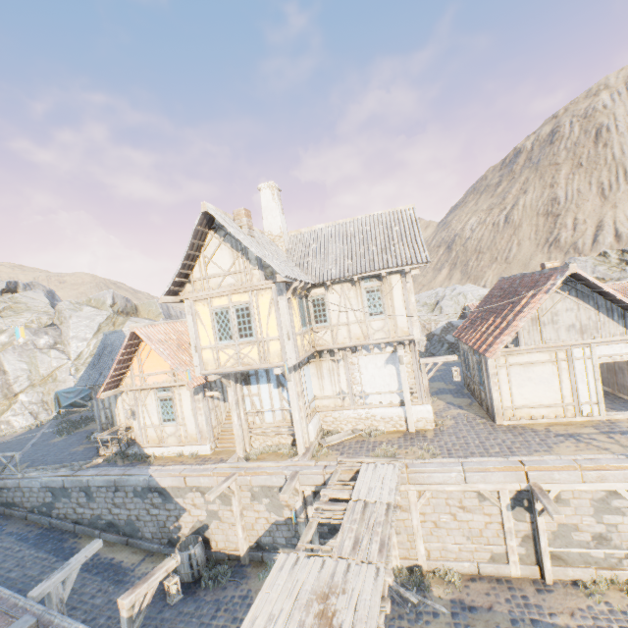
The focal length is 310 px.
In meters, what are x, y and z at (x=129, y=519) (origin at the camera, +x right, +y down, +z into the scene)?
(-7.92, 8.80, 13.45)

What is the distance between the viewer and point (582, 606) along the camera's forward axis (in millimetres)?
8586

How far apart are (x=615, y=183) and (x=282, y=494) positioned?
69430 millimetres

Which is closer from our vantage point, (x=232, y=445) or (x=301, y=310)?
(x=301, y=310)

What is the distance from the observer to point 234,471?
12109 mm

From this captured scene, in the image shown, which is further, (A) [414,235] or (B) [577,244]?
(B) [577,244]

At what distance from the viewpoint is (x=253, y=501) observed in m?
12.0

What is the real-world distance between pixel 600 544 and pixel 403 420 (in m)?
6.74

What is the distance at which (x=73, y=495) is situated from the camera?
557 inches

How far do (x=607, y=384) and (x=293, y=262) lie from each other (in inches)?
620

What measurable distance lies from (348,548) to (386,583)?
1116 mm

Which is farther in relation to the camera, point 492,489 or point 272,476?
point 272,476

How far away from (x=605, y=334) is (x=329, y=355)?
35.3 ft

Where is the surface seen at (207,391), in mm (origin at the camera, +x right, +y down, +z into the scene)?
(-5067, 3666, 14945)

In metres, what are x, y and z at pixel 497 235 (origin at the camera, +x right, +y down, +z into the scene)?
(36.81, -15.89, 63.16)

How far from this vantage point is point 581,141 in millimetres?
62344

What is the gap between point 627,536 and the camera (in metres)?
9.07

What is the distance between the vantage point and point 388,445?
12.6 metres

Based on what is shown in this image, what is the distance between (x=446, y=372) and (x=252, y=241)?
17338mm

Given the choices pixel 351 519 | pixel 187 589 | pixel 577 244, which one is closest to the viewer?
pixel 351 519

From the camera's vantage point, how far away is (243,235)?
11180mm

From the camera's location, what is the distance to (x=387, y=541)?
287 inches

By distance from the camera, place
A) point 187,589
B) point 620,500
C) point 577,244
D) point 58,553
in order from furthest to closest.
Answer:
1. point 577,244
2. point 58,553
3. point 187,589
4. point 620,500
